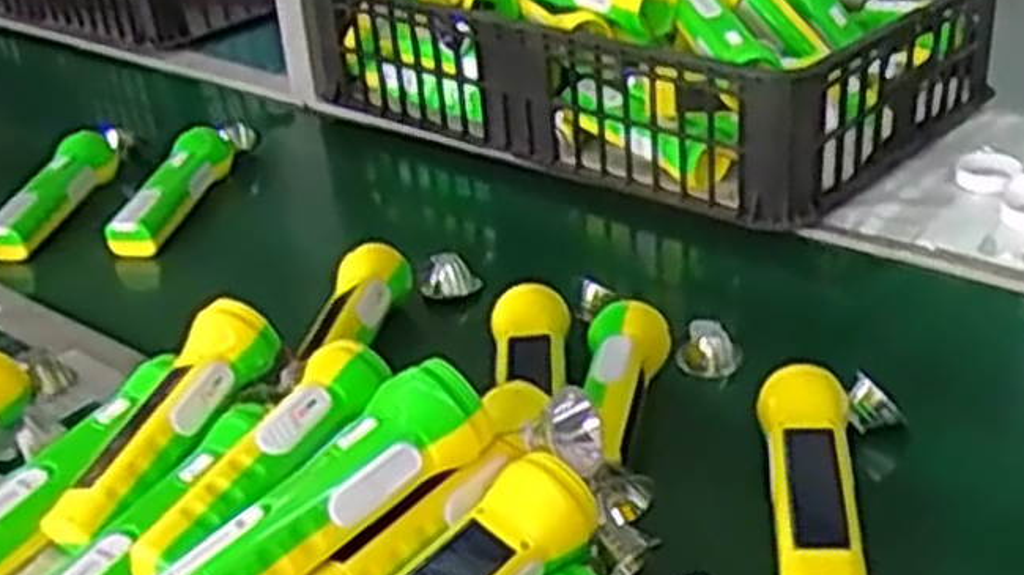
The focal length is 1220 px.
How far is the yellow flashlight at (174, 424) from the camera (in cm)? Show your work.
Endpoints: (261, 314), (42, 532)
Physical size ~ 17.6 cm
Size in pixels = sqrt((261 - 42)**2 + (532 - 314)**2) = 309 px
Depth = focal length * physical size / size in pixels = 1220 * 17.6 / 309 = 69.5 cm
